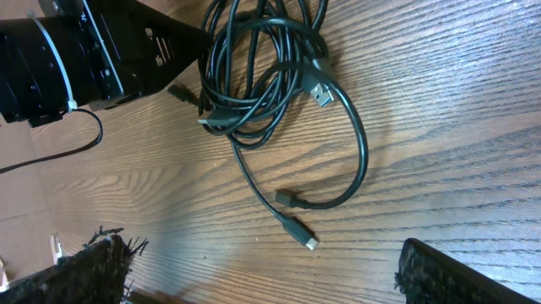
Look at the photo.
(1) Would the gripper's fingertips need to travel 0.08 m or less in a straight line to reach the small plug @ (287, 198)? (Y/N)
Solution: N
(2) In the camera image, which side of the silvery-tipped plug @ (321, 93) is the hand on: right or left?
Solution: Left
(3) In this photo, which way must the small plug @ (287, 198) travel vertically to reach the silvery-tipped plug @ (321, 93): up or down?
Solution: Up
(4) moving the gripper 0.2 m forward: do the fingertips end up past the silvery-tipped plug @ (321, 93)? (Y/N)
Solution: Y
